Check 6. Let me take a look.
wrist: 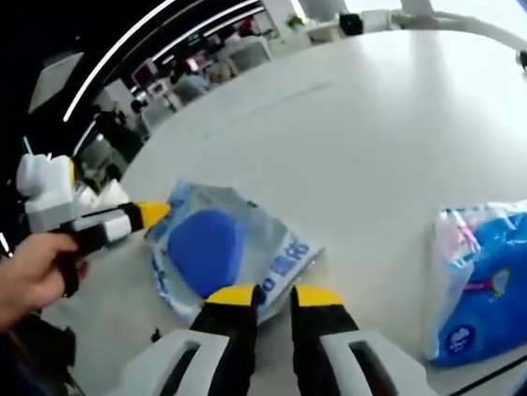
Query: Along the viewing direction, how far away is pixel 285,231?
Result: 147 mm
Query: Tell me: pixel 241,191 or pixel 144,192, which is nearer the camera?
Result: Pixel 241,191
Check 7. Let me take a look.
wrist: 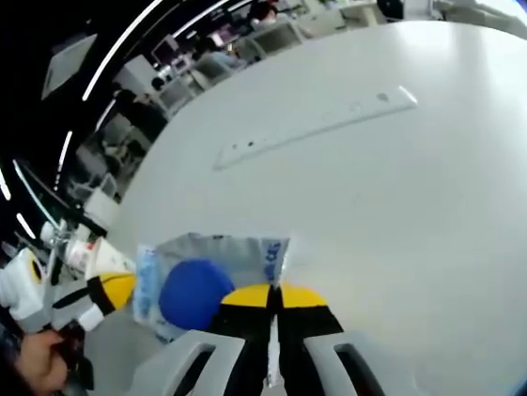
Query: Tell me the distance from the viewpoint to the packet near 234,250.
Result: 156 mm
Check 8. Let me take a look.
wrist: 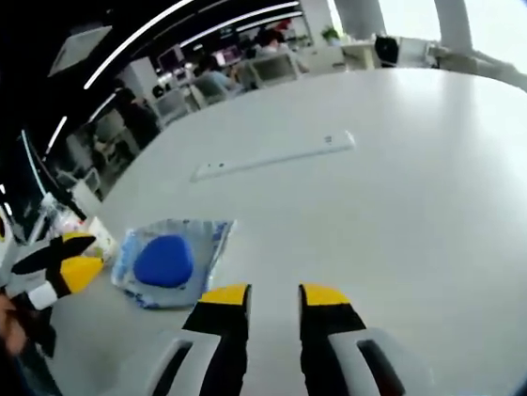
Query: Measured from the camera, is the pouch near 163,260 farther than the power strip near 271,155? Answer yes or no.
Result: No
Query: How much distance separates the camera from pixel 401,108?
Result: 327 mm
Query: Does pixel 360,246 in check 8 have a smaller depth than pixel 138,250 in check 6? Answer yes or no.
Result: Yes
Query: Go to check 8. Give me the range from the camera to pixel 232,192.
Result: 295 mm
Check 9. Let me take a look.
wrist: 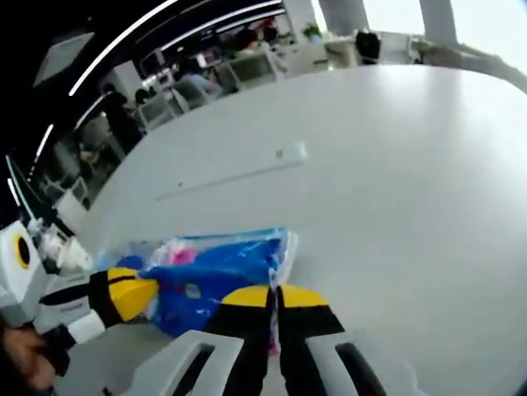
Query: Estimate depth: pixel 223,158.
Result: 378 mm
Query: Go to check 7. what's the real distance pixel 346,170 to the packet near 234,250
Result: 123 mm
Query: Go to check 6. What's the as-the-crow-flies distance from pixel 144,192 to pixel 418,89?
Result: 546 mm
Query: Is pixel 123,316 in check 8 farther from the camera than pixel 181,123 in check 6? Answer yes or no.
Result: No
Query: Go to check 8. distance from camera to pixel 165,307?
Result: 177 mm
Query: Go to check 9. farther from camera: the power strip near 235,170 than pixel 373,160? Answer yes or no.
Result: Yes
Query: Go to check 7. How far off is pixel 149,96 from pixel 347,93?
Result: 3487 mm
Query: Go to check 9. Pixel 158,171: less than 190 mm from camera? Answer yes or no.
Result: No
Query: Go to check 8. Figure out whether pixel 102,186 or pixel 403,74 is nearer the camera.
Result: Pixel 403,74
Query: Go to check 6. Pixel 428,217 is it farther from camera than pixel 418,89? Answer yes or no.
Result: No
